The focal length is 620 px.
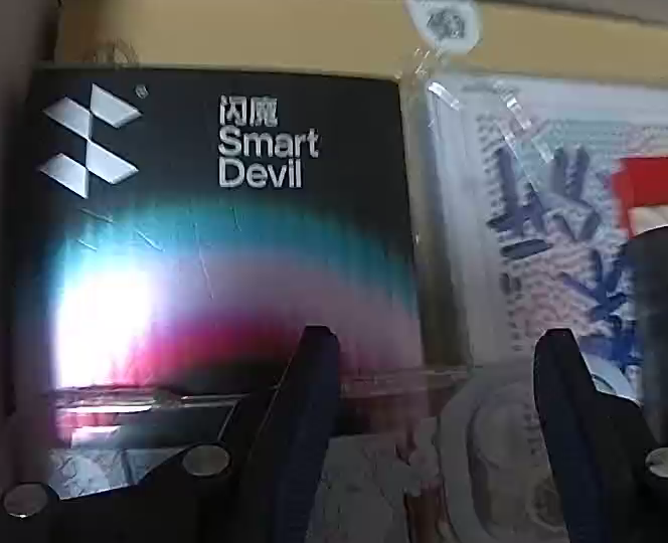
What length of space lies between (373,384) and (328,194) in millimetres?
49

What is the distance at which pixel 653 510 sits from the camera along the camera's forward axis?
0.072 m

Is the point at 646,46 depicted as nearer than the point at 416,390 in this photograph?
No

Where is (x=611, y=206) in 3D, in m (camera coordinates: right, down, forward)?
(0.087, -0.019, 0.182)

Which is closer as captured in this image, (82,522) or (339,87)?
(82,522)

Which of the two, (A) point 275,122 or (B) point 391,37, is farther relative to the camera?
(B) point 391,37

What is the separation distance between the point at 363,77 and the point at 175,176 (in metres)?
0.058

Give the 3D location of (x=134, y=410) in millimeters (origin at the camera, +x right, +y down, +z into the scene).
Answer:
(-47, 33, 138)

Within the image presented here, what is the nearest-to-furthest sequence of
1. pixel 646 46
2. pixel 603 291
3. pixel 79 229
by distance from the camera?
pixel 79 229 → pixel 603 291 → pixel 646 46

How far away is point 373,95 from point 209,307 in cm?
7.2

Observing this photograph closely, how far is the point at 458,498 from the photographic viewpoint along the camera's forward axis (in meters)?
0.152

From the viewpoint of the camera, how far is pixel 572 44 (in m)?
0.204

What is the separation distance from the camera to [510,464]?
0.158 meters

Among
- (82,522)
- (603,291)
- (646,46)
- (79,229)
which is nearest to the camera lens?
(82,522)

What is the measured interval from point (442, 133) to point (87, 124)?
0.098m

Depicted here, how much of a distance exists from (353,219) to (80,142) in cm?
7.3

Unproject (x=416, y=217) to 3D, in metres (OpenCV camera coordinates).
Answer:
(0.023, -0.015, 0.168)

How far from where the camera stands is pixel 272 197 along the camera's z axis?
0.154 meters

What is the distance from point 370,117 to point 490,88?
0.042m

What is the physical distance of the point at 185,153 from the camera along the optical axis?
5.92 inches

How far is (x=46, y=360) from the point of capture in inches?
5.37

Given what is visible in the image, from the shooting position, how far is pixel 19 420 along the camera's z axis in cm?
13.2

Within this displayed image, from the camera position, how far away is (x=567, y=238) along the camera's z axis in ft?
0.578
